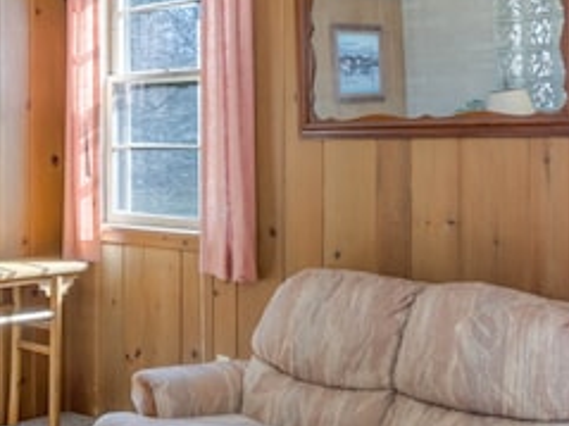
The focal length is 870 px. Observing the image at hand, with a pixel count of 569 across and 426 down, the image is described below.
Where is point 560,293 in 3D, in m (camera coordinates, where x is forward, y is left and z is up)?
(2.68, -0.85, -0.25)

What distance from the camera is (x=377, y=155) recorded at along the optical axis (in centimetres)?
316

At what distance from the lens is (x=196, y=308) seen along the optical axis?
151 inches

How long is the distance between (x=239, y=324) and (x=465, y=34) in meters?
1.55

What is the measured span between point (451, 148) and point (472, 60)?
1.03 feet

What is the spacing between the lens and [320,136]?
333cm

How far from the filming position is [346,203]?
327 centimetres

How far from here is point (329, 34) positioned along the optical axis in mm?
3245

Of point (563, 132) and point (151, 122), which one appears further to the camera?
point (151, 122)

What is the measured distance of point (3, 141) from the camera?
4217 mm

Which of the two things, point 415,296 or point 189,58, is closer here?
point 415,296

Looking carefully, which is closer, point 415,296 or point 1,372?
point 415,296

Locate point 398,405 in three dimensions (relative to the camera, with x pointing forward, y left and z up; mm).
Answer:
(2649, -345, -570)

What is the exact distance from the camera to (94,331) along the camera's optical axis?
4307 millimetres

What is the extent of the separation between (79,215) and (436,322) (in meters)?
2.12

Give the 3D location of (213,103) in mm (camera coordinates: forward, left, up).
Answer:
(3538, 285, 447)

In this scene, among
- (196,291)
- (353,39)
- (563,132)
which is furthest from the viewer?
(196,291)

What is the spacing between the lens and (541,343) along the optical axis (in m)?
2.36

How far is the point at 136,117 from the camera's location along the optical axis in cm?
414

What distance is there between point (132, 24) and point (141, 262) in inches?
44.4

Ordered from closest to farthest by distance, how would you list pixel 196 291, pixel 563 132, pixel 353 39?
pixel 563 132
pixel 353 39
pixel 196 291

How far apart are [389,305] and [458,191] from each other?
47 centimetres

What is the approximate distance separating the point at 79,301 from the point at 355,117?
1875 millimetres
